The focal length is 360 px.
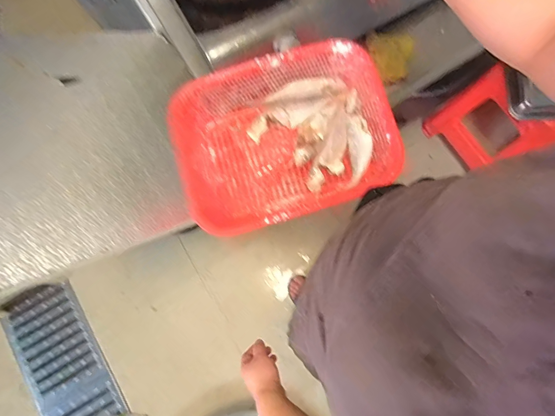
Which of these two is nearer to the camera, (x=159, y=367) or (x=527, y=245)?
(x=527, y=245)

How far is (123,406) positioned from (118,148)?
1.073 meters

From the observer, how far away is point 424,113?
4.418ft

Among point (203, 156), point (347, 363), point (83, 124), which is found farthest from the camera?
point (83, 124)

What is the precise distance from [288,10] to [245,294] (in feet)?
3.500

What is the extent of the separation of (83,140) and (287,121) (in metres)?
0.442

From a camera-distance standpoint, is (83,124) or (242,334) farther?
(242,334)

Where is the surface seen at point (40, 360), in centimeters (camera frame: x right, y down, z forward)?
(-91.6, 58.9, 143.9)

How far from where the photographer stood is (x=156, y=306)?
1.439m

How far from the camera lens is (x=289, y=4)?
678 millimetres

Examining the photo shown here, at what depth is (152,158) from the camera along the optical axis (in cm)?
84.8

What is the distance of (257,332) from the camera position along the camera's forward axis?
1.430 meters

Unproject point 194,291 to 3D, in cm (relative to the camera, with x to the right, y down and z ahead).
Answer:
(-32.7, 33.2, 144.1)

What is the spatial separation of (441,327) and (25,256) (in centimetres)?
66.6

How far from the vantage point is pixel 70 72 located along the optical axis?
34.16 inches

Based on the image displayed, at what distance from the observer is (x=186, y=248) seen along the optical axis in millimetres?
1437

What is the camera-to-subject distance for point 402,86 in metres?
0.760

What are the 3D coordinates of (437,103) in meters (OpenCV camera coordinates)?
(0.584, -0.381, 1.278)

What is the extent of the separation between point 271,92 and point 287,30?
12.0 centimetres

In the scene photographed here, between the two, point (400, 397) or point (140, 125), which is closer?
point (400, 397)

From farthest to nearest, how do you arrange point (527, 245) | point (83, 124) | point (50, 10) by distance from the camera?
point (50, 10) → point (83, 124) → point (527, 245)

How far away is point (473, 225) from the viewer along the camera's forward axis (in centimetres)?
29.9

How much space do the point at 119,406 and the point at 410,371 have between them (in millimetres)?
1461
